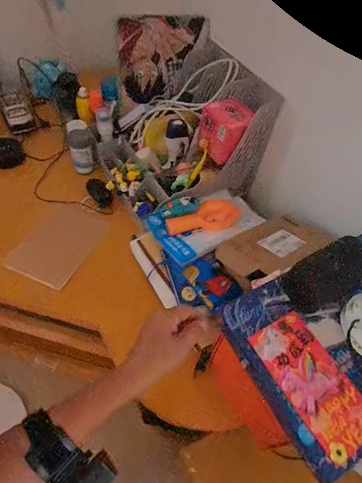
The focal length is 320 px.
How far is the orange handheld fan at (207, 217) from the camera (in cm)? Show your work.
Opposite edges: (165, 220), (240, 212)
Actual span ~ 16.0 cm
Apparent span = sqrt((240 - 165)**2 + (220 - 212)**2) = 75 px
Distance = focal length * actual span / apparent span = 320 * 16.0 / 75 = 68.3 cm
